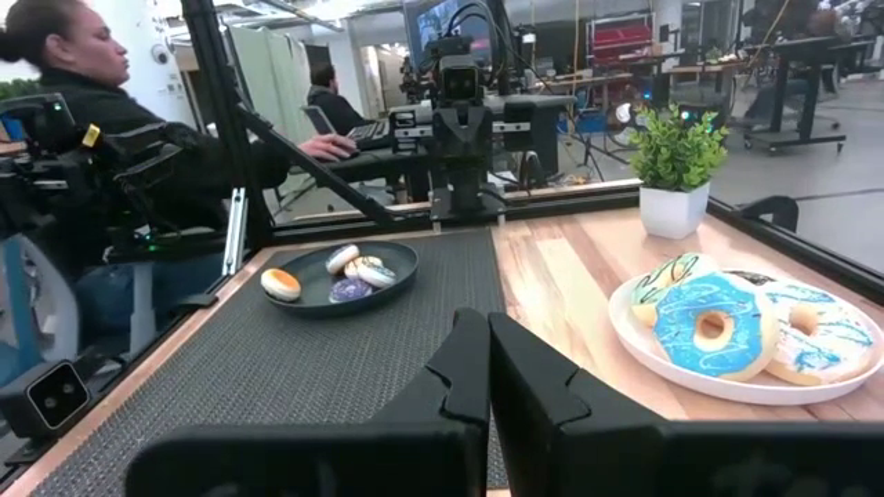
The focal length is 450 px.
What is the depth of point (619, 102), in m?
3.681
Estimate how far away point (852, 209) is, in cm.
249.2
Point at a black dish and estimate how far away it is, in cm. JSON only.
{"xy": [305, 268], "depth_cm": 61.5}
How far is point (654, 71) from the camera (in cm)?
357.2
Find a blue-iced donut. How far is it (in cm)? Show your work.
Location: (716, 298)
Endpoints: (707, 374), (727, 275)
Size in pixels = √((727 - 707)² + (374 - 275)²) = 101 px
Actual size ≈ 7.3 cm
Distance = focal length · actual size / size in pixels = 450 · 7.3 / 101 = 32.5 cm
